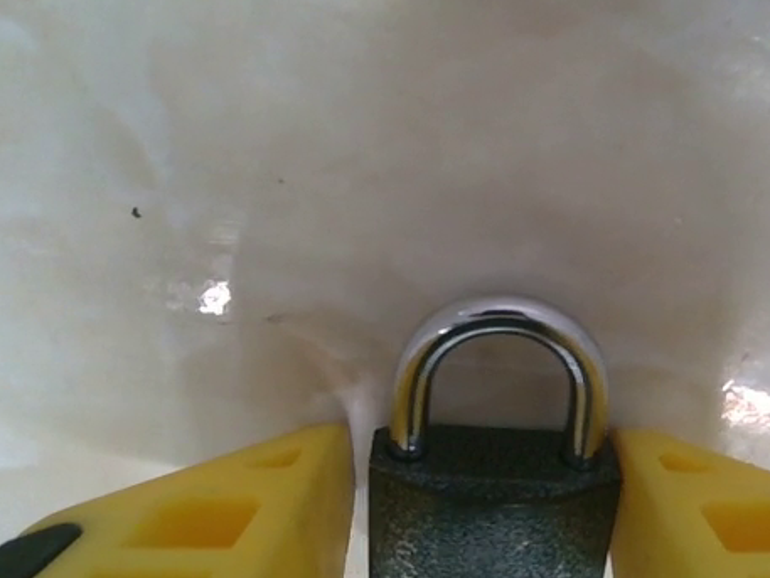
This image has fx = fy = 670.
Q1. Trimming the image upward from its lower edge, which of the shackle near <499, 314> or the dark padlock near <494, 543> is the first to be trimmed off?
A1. the dark padlock

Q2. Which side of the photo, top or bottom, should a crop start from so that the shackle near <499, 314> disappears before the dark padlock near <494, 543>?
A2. top

